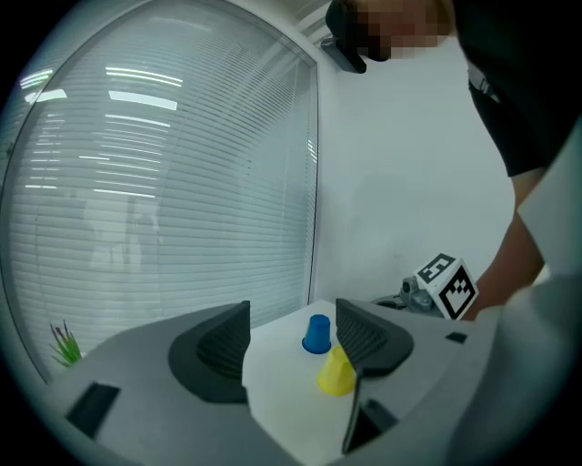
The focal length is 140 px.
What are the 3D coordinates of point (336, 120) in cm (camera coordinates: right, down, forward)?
(24.1, -59.1, 58.6)

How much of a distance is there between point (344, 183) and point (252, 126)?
0.420 m

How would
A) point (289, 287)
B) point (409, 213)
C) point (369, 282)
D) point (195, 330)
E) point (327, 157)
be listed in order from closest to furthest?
point (195, 330) → point (409, 213) → point (369, 282) → point (289, 287) → point (327, 157)

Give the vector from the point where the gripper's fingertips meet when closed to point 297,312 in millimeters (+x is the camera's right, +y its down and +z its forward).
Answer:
(16, 235, 341)

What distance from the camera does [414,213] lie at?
37.6 centimetres

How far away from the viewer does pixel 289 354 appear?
25.5 cm

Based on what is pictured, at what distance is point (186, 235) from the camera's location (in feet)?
0.930

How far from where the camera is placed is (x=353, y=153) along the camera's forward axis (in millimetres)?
526

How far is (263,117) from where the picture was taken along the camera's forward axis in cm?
41.1

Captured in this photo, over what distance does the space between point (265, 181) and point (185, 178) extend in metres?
0.242

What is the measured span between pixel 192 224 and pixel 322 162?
2.001 feet

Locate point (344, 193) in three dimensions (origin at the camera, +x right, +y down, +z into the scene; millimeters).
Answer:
(225, -166, 549)

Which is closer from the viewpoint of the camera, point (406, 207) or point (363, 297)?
point (406, 207)

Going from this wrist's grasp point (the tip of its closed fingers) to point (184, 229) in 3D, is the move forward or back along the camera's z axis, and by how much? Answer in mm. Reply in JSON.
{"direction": "forward", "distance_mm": 169}

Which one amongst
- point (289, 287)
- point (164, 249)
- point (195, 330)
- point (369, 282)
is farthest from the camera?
point (289, 287)

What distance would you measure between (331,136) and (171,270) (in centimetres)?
83.0

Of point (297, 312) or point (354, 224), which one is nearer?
point (297, 312)

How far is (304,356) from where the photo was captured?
0.250 metres

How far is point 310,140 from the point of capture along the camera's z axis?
595 mm

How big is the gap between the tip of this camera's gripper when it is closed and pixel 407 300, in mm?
189

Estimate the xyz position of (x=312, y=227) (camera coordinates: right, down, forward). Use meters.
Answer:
(0.095, -0.024, 0.605)

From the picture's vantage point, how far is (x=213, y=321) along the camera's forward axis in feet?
0.184

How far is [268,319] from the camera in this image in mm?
461

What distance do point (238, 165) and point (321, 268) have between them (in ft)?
1.704

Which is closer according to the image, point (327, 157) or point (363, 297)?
point (363, 297)

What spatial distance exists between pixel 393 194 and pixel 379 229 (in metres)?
0.141

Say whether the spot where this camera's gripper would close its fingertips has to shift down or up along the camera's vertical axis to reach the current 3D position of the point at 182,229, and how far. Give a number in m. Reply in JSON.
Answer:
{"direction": "up", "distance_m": 0.060}
